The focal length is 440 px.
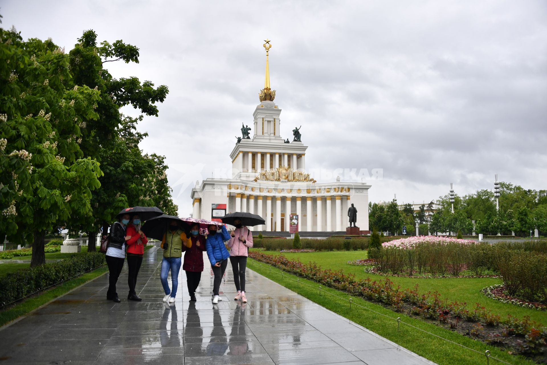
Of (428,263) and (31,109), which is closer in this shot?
(31,109)

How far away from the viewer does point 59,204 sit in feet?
30.3

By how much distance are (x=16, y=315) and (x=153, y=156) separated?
22.2 metres

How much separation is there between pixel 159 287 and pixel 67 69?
6.96 m

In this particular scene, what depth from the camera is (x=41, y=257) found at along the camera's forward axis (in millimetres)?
16328

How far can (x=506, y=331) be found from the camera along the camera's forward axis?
730 cm

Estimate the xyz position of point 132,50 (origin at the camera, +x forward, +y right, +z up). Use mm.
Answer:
(18719, -6022, 5656)

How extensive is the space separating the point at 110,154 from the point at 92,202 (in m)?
3.01

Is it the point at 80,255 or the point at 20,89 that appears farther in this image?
the point at 80,255

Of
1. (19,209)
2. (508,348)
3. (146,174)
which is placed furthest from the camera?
(146,174)

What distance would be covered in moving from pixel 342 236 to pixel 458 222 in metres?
32.1

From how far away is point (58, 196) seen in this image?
365 inches

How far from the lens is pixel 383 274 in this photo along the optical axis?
56.1 ft

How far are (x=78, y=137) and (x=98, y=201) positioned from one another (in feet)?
17.9

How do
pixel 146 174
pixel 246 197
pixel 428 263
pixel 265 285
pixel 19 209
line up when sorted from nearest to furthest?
pixel 19 209 < pixel 265 285 < pixel 428 263 < pixel 146 174 < pixel 246 197

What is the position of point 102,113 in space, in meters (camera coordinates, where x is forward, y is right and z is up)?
(16.06, -6.28, 2.54)

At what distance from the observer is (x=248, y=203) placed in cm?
7494

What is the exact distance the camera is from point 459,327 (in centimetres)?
827

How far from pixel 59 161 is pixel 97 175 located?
1629 millimetres

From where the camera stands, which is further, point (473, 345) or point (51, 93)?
point (51, 93)

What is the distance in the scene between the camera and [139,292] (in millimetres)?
12523

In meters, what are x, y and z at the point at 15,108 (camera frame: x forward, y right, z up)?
(7.05, -4.16, 1.19)

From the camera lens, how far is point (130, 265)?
429 inches
